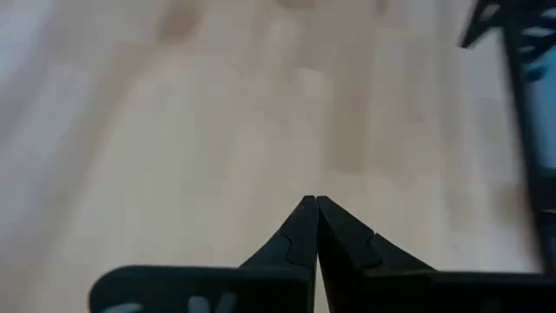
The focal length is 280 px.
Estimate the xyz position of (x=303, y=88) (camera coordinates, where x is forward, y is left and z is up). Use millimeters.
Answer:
(344, -28, 87)

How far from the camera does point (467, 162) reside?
0.324 m

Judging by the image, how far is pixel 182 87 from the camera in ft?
1.088

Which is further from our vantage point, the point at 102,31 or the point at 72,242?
the point at 102,31

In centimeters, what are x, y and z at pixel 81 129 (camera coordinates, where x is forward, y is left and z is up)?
(30.2, 21.6, 3.2)

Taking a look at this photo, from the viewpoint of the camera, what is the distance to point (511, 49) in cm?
39.7

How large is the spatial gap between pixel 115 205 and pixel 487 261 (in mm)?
378

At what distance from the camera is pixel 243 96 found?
1.094 ft

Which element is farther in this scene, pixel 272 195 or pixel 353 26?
pixel 353 26

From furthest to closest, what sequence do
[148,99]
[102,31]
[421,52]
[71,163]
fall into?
[421,52], [102,31], [148,99], [71,163]

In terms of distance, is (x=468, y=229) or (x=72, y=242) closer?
(x=72, y=242)

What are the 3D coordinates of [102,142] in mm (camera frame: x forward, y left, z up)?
(299, 190, 19)

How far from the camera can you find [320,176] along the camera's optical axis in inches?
11.91

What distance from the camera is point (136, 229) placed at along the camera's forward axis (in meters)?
0.268

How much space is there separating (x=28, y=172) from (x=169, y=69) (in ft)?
0.597

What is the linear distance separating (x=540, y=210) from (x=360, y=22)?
0.312 meters

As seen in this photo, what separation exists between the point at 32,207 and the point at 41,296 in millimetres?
84

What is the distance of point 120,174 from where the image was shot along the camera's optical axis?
0.942 ft

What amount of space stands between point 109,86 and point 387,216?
0.344 m

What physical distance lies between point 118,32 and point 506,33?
0.543m

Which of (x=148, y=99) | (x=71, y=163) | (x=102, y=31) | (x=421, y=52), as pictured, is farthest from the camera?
(x=421, y=52)

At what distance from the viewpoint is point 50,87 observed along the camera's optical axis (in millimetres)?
319

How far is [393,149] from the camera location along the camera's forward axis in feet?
1.057
